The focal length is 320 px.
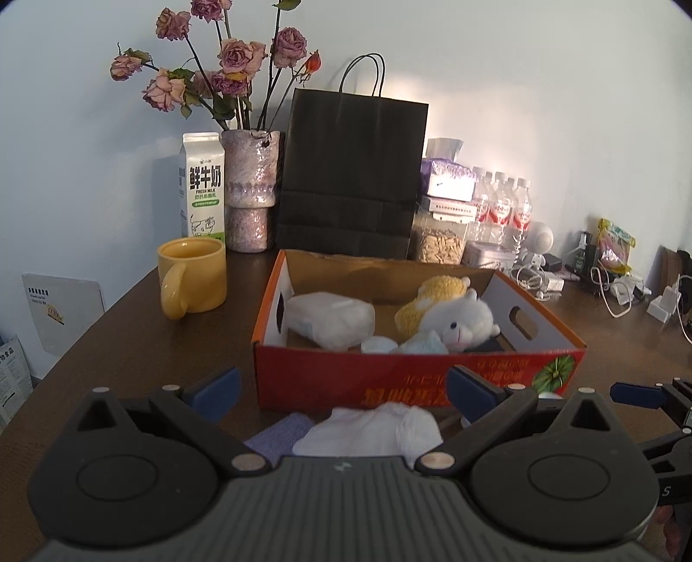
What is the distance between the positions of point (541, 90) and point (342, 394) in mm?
835

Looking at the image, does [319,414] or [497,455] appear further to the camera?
[319,414]

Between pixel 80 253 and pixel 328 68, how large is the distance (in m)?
0.82

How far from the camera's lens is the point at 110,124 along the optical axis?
0.57m

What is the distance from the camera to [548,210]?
0.71 meters

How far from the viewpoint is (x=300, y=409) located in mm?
258

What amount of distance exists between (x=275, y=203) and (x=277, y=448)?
0.48 metres

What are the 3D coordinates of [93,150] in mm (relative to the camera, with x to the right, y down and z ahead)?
(-651, -361, 593)

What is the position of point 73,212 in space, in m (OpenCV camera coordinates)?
(-0.761, -0.216, 0.652)

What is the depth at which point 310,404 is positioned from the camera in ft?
0.84

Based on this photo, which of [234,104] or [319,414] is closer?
[319,414]

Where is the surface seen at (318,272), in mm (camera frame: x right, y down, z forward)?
(-34, -23, 446)

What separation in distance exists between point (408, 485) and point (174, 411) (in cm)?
6.4

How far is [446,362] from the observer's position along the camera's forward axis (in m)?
0.24

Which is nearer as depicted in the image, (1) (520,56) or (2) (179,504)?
(2) (179,504)

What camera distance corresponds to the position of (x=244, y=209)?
58.2 cm

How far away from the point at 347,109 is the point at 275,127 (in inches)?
6.45

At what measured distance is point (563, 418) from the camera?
2.71 inches

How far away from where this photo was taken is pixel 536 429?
8.2 cm

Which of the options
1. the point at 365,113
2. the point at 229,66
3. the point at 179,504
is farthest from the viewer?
the point at 365,113

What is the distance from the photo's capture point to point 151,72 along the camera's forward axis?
0.54 meters

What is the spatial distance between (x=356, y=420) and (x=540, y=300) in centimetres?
52.0

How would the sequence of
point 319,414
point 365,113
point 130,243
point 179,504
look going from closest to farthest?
point 179,504
point 319,414
point 365,113
point 130,243
